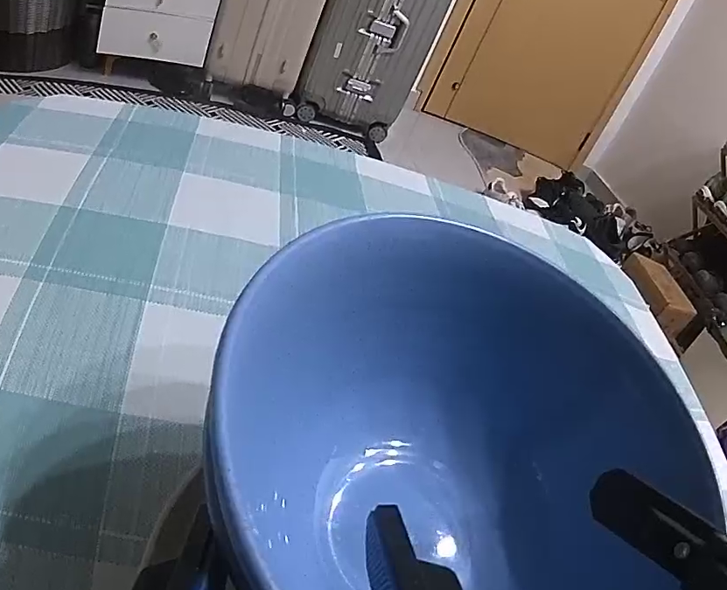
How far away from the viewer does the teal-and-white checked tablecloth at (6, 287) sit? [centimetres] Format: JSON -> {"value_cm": 27}
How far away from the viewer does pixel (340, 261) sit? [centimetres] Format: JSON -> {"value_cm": 17}
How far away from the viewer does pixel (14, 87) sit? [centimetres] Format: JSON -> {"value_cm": 141}
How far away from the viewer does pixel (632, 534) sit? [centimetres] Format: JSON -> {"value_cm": 14}
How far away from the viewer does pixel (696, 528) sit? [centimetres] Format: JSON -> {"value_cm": 12}
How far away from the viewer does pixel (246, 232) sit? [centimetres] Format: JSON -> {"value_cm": 39}
